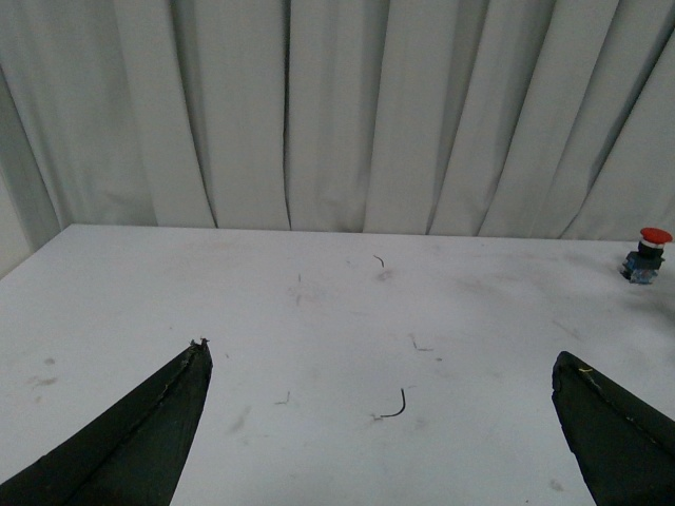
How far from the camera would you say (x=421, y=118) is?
0.569 meters

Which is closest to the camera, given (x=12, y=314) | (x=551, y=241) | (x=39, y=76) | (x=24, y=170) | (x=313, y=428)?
(x=313, y=428)

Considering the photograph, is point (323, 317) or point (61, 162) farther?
point (61, 162)

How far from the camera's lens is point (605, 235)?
0.703 m

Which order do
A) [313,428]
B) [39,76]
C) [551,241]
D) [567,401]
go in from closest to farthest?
[567,401]
[313,428]
[39,76]
[551,241]

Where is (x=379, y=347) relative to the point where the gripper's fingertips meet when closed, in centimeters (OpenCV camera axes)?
(3.7, 7.8, 37.3)

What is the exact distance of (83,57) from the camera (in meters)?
0.542

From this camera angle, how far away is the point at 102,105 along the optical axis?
58.3 cm

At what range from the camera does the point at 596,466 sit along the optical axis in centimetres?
8.5

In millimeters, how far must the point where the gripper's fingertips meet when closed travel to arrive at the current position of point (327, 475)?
287

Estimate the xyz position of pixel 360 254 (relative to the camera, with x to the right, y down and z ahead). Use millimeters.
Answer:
(33, -6, 644)

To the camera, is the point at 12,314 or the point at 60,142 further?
the point at 60,142

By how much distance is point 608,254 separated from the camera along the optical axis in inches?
26.54

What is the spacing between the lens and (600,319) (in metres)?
0.532

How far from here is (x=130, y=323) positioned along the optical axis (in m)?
0.494

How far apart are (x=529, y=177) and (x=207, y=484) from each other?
0.569 m

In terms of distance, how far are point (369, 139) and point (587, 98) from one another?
29.6 cm

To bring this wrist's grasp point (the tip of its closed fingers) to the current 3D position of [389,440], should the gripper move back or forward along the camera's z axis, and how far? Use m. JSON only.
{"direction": "forward", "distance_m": 0.271}

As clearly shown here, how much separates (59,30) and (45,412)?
45.8 cm

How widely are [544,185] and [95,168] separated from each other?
0.681m

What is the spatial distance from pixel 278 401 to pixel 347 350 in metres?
0.099

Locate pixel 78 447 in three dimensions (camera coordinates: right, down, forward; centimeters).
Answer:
(-4.1, 3.0, 6.6)

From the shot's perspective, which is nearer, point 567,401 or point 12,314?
point 567,401

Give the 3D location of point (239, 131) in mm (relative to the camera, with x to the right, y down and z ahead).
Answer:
(-137, -178, 587)

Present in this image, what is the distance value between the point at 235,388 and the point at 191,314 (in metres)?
0.136

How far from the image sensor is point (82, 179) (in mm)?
645

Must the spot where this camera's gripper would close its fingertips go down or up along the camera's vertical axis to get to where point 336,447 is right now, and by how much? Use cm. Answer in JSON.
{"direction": "down", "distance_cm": 14.3}
